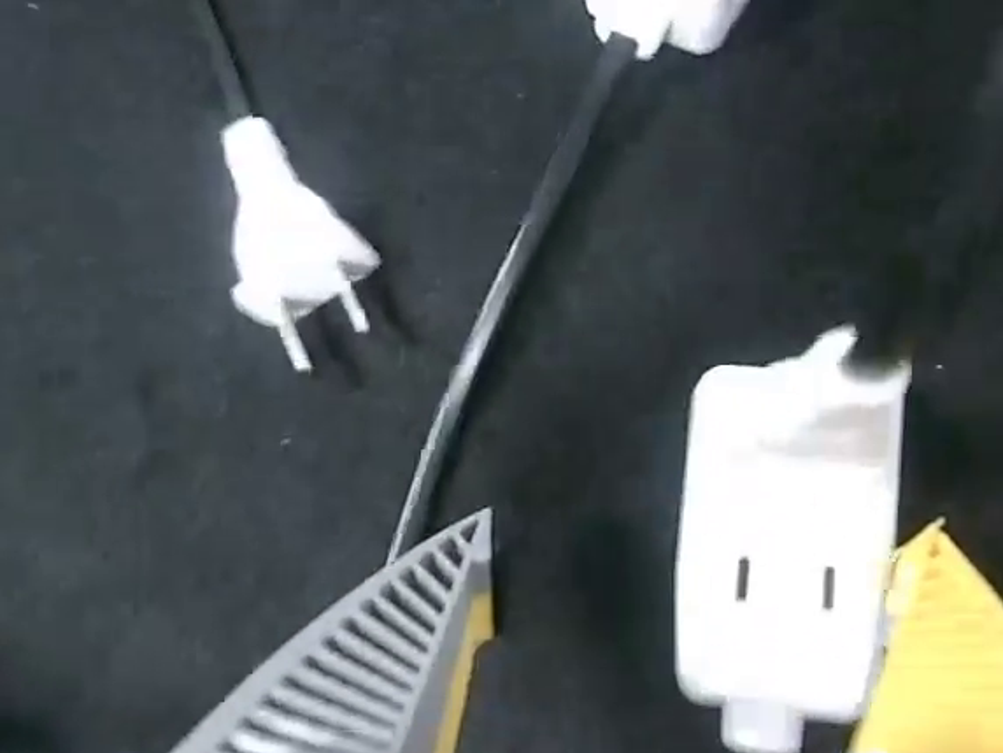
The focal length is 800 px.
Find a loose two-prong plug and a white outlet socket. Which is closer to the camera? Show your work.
Loose two-prong plug: at (288, 244), depth ≈ 14.1 cm
White outlet socket: at (779, 562), depth ≈ 11.7 cm
Depths: 11.7 < 14.1
Closer to the camera: white outlet socket
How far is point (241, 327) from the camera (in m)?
0.15
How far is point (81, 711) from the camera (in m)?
0.15
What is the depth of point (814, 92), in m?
0.14
